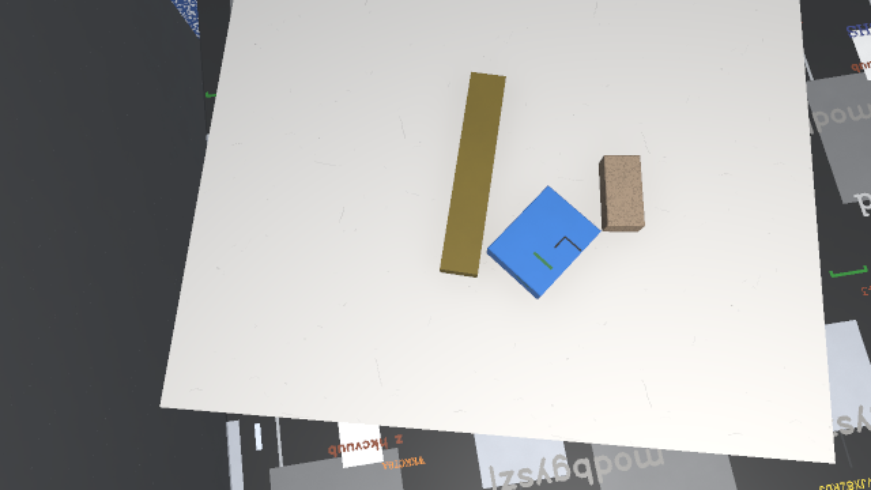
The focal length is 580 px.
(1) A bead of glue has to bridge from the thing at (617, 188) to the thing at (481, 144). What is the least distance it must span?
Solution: 9 centimeters.
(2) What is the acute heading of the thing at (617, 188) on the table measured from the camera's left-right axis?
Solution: 89 deg.
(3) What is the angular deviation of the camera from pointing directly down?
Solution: 14 deg.
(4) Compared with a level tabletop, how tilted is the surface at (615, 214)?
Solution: 1 deg.
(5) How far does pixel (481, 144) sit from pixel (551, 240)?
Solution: 10 centimeters.
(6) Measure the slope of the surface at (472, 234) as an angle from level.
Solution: 0 deg.
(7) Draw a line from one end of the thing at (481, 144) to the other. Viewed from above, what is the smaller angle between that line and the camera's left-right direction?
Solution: 81 deg.
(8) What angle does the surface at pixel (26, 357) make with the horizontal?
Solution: 90 deg.
